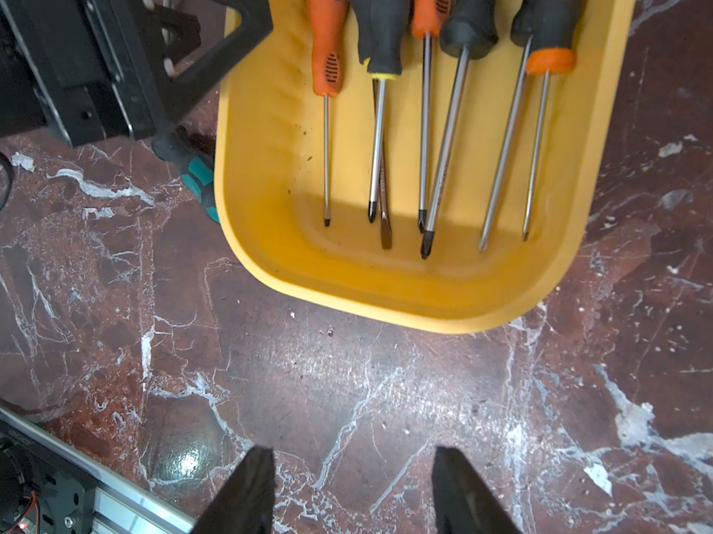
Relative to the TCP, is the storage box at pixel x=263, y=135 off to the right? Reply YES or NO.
NO
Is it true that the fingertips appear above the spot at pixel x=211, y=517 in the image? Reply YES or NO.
YES.
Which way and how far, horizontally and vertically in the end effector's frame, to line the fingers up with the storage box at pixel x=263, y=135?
Move the gripper 0.051 m left and 0.050 m up.
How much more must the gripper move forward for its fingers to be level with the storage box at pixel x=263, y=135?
Something like 0.149 m.
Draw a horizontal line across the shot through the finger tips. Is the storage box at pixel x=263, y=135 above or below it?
In the shot, the storage box at pixel x=263, y=135 is above the finger tips.
